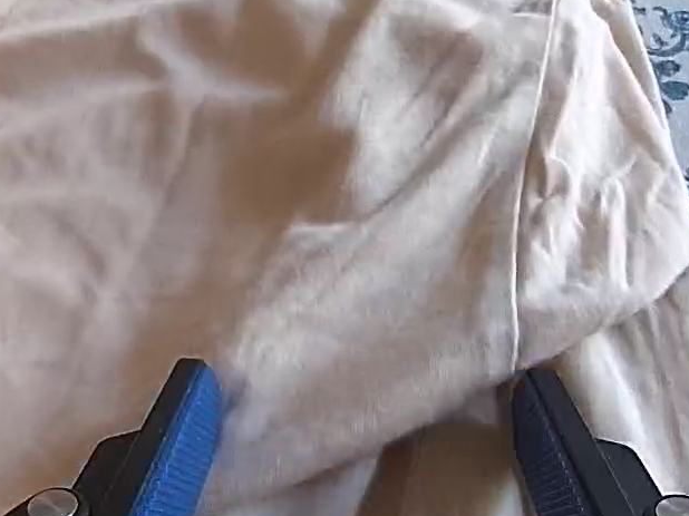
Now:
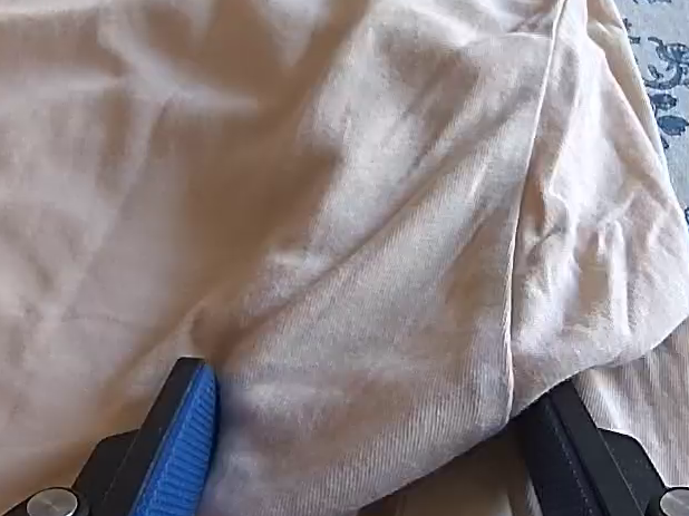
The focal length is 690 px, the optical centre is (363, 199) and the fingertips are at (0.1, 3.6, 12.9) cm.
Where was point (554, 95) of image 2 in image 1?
[555, 68]
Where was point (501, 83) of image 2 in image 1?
[504, 59]
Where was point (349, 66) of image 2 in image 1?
[364, 53]
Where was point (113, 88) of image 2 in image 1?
[153, 89]
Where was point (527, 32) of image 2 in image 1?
[528, 12]
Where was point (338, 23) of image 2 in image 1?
[353, 15]
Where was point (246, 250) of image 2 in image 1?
[276, 224]
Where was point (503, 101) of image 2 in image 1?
[506, 77]
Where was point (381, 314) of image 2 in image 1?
[399, 269]
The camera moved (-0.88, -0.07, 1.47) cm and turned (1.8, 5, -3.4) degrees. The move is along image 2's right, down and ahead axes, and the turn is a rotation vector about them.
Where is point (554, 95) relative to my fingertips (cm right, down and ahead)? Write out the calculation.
In image 1: (555, 68)
Lens distortion: small
With the camera's turn undone = (555, 68) rotated by (-1.8, -5, 3.4) degrees = (497, 102)
Shift in x = 497 - 554 = -57 px
Pixels from centre = 497 - 363 = 134 px
Depth = (focal length · move right - pixels from centre · move ahead) / shift = (690 · (-0.88) - 134 · 1.47) / (-57) = (-607.2 - 196.98) / (-57) = -804.18 / (-57) = 14.1 cm
Right of the camera = (x - centre x) · depth / focal length = (554 - 363) · 14.1 / 690 = 3.9 cm
Down from the camera = (y - centre y) · depth / focal length = (95 - 199) · 14.1 / 690 = -2.1 cm
Offset = (right, down, depth) - fingertips = (3.9, -2.1, 14.1) - (0.1, 3.6, 12.9) = (3.8, -5.7, 1.2) cm
Would the fingertips close on that exact spot? no
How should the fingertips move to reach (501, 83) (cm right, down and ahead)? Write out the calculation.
In image 1: (504, 59)
Lens distortion: small
With the camera's turn undone = (504, 59) rotated by (-1.8, -5, 3.4) degrees = (449, 90)
Shift in x = 449 - 501 = -52 px
Pixels from centre = 449 - 363 = 86 px
Depth = (focal length · move right - pixels from centre · move ahead) / shift = (690 · (-0.88) - 86 · 1.47) / (-52) = (-607.2 - 126.42) / (-52) = -733.62 / (-52) = 14.1 cm
Right of the camera = (x - centre x) · depth / focal length = (501 - 363) · 14.1 / 690 = 2.8 cm
Down from the camera = (y - centre y) · depth / focal length = (83 - 199) · 14.1 / 690 = -2.4 cm
Offset = (right, down, depth) - fingertips = (2.8, -2.4, 14.1) - (0.1, 3.6, 12.9) = (2.7, -6.0, 1.2) cm
Would the fingertips close on that exact spot? no
